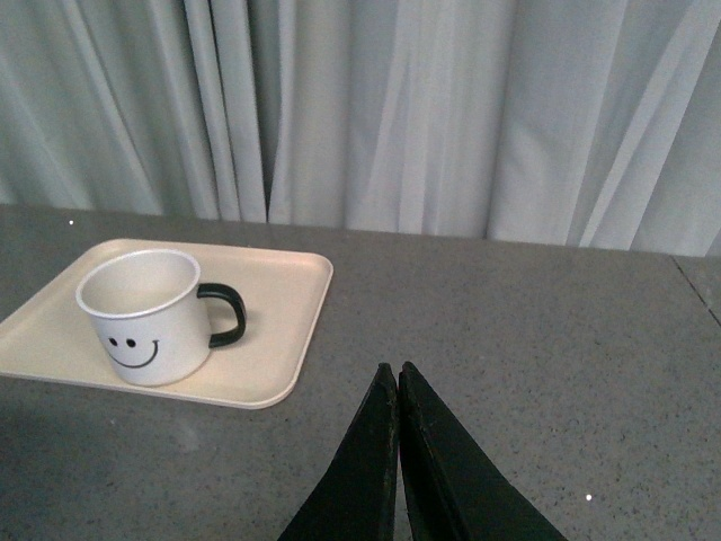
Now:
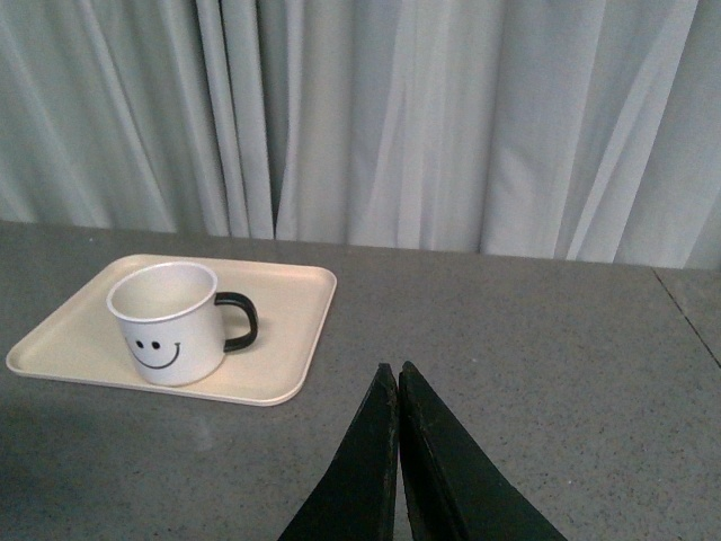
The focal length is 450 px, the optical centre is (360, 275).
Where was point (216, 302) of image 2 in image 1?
[199, 295]
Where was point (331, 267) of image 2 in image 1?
[327, 253]
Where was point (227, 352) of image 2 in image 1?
[212, 348]
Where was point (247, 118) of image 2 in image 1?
[236, 91]
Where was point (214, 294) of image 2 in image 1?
[196, 286]
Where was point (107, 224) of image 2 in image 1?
[88, 205]
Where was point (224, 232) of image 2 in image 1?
[214, 215]
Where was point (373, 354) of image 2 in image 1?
[372, 350]
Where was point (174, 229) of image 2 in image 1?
[160, 210]
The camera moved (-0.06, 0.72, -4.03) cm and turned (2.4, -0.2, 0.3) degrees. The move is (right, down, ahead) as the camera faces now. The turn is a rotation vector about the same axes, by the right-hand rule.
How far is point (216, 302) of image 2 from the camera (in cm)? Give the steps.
Match in image 1: (199, 295)
Lens distortion: small
Without the rotation = (199, 295) rotated by (-2.4, 0.2, -0.3) degrees = (200, 315)
Disparity in x = 200 − 216 = -16 px
Pixels from centre = 200 − 360 = -160 px
Depth = (focal length × move right − pixels from centre × move ahead) ÷ disparity = (450 × (-0.06) − (-160) × (-4.03)) ÷ (-16) = (-27 − 644.8) ÷ (-16) = -671.8 ÷ (-16) = 42.0 cm
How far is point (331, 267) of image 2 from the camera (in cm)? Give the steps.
Match in image 1: (327, 253)
Lens distortion: small
Without the rotation = (327, 253) rotated by (-2.4, 0.2, -0.3) degrees = (329, 272)
Disparity in y = 272 − 267 = 5 px, too small to triangulate
Estimated depth ≈ 61.1 cm
